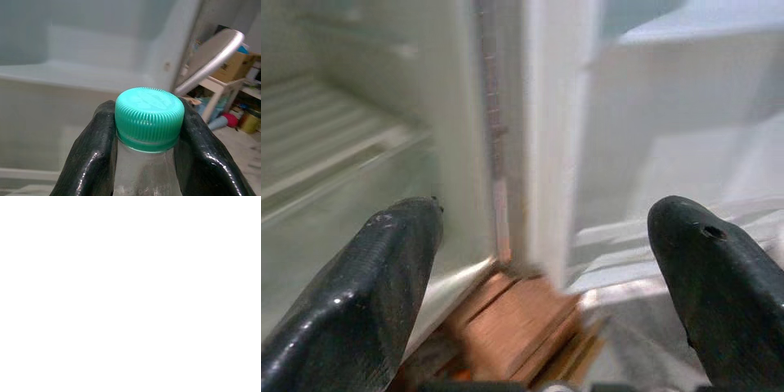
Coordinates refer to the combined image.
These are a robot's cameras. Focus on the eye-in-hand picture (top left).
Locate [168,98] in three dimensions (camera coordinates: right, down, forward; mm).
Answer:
(18, 1, 77)

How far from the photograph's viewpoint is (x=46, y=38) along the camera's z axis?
0.291 m

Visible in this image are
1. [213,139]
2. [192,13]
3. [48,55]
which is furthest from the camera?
[48,55]

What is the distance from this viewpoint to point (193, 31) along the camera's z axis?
0.743 feet

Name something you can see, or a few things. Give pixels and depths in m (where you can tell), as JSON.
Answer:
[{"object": "ribbed teal cap", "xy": [149, 115], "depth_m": 0.063}, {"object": "clear bottle", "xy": [144, 171]}]

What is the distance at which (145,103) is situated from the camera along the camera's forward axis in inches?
2.76

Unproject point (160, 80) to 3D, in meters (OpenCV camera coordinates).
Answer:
(0.052, -0.026, 0.288)

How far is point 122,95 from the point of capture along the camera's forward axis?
0.255ft

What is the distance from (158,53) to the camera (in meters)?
0.300

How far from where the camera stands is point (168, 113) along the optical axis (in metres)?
0.065

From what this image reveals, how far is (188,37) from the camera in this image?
230 millimetres

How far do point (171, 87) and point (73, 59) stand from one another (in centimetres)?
18.7

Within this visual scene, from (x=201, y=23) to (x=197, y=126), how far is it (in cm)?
20.7

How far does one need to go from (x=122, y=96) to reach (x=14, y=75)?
0.834 ft

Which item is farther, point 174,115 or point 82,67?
point 82,67

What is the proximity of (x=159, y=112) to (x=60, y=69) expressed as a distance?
0.273 m

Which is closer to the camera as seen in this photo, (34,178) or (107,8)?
(107,8)

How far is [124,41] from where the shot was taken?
305 millimetres
